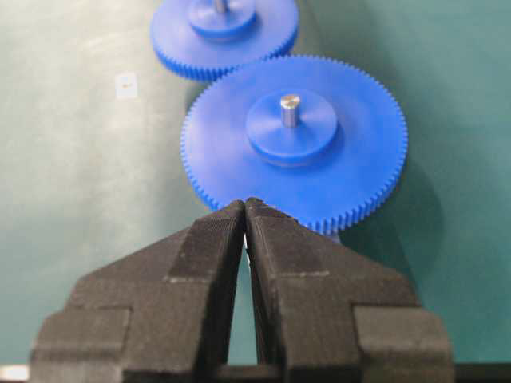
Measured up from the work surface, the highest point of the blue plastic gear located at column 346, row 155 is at 0.063 m.
